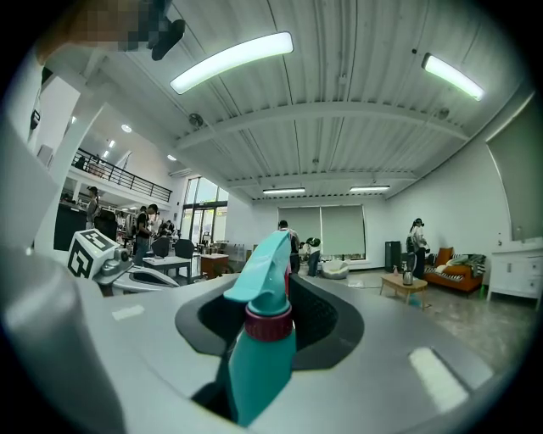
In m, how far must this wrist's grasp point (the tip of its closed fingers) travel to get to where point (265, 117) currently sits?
1.886

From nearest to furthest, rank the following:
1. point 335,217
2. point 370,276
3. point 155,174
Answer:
1. point 370,276
2. point 335,217
3. point 155,174

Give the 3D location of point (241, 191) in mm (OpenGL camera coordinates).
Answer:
(-1076, 801, -4541)

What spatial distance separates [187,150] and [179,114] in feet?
2.867

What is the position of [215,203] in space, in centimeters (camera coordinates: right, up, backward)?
(-268.2, 49.0, -585.1)

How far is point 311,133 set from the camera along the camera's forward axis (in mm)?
1922

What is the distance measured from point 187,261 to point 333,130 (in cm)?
339.2

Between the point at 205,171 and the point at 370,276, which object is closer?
the point at 205,171

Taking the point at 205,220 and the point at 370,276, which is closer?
the point at 370,276

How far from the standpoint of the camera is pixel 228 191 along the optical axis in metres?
4.038

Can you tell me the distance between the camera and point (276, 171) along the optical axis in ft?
10.546

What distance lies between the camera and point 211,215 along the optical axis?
5817 millimetres

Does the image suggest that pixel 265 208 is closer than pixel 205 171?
No

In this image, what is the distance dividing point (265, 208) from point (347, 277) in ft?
13.054

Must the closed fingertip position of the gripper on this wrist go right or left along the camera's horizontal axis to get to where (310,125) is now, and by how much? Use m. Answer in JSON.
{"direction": "right", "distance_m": 0.639}

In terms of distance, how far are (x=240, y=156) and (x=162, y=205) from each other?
6919 millimetres

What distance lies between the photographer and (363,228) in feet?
14.429

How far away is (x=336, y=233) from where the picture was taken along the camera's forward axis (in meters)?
4.696

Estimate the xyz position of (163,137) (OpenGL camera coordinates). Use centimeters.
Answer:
(-188.5, 132.3, -165.5)

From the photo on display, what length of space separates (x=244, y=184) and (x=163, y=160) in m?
6.702

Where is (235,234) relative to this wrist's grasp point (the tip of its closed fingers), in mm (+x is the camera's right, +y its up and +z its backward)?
(-1568, -883, -5404)

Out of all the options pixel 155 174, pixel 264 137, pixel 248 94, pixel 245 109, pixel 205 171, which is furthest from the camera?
pixel 155 174

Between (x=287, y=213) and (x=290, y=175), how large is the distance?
2.258 m

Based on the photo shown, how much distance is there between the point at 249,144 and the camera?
2.236 meters

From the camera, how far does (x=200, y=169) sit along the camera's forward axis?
2660 mm

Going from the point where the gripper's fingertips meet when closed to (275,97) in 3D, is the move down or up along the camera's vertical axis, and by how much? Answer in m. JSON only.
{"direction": "up", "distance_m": 1.548}

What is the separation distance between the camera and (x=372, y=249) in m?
3.995
